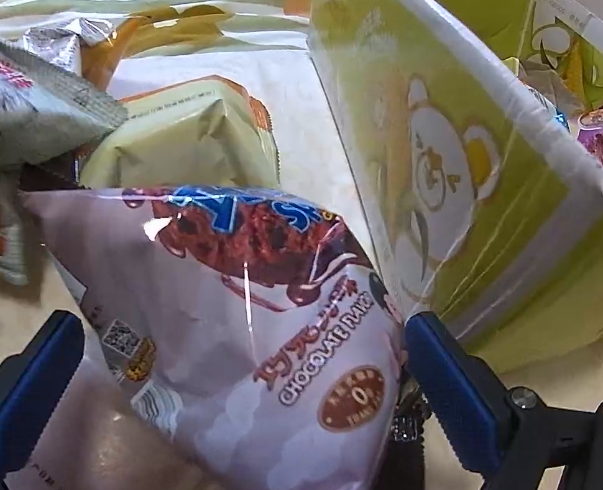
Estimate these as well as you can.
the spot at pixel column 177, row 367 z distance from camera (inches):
3.3
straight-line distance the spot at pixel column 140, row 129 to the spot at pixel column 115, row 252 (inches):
2.9
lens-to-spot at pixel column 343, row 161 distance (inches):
9.0
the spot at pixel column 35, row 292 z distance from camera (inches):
5.6
